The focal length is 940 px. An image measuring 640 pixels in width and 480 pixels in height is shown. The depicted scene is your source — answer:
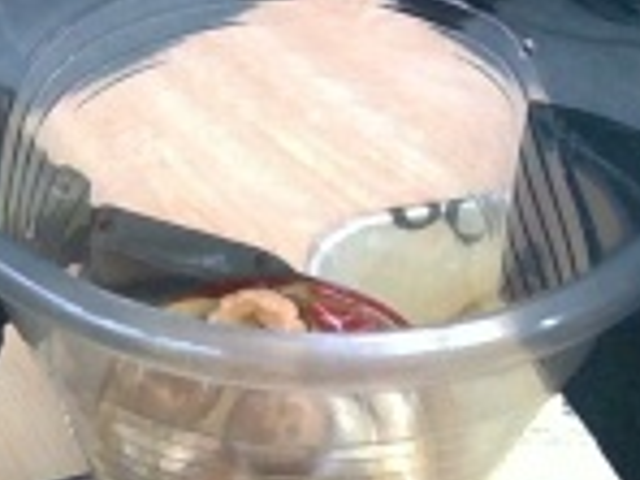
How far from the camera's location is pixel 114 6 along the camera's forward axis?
11.1cm

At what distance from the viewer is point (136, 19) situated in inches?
4.55

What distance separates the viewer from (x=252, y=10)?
12.2 centimetres

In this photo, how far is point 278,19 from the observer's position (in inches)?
4.87
